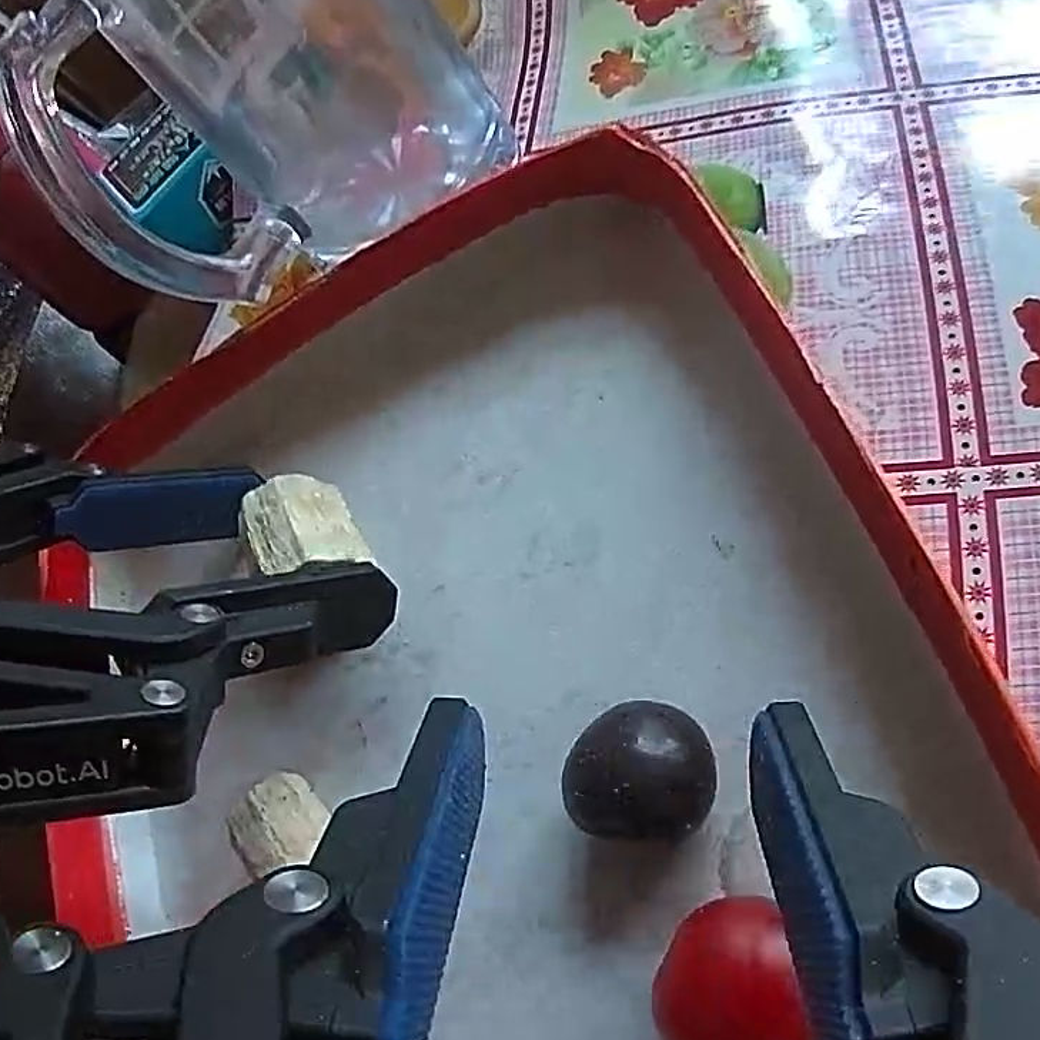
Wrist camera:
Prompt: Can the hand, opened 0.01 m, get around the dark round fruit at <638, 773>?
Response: no

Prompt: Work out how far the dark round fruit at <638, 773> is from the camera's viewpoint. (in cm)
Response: The dark round fruit at <638, 773> sits about 14.7 cm away.

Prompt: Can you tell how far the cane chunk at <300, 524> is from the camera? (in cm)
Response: Looks like 19.5 cm.

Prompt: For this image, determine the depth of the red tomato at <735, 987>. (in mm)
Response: Close to 119 mm.

